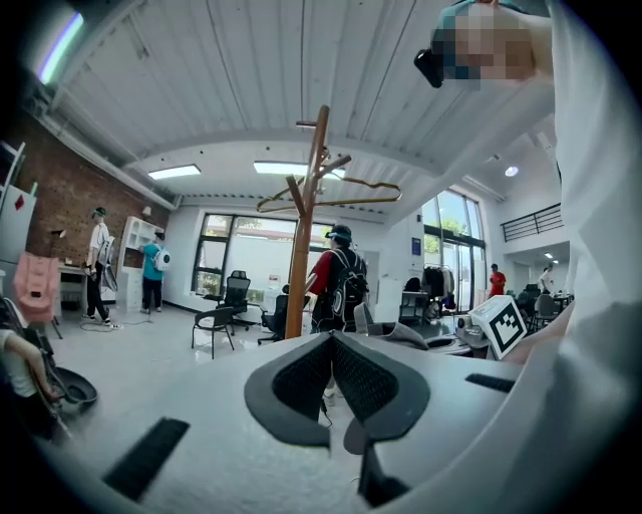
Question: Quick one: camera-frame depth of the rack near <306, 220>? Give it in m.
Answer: 0.32 m.

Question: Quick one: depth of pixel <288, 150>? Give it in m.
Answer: 1.86 m.

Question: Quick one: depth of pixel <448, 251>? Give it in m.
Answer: 4.10 m.

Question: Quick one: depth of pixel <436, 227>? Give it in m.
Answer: 4.02 m.

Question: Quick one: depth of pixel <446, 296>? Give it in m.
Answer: 3.31 m.

